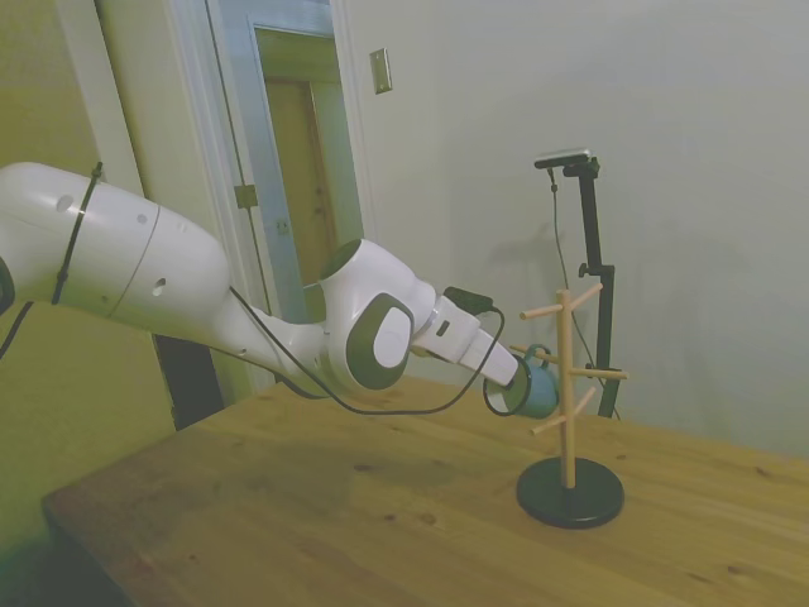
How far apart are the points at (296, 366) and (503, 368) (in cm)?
25.6
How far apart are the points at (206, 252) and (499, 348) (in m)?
0.35
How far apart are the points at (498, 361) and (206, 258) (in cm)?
35.5
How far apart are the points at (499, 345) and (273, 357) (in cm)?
27.7
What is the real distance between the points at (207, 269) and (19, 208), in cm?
13.9
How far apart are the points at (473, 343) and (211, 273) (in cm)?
31.4
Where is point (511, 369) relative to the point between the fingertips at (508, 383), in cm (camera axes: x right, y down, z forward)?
-2.6, -4.0, -14.0
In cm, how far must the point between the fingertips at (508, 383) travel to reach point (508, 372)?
14.9
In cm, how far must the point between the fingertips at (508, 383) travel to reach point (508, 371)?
15.0
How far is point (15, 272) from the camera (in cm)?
36.9
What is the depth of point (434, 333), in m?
0.62
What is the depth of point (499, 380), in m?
0.62
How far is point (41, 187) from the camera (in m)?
0.38
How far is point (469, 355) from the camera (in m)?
0.61
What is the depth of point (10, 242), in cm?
36.4
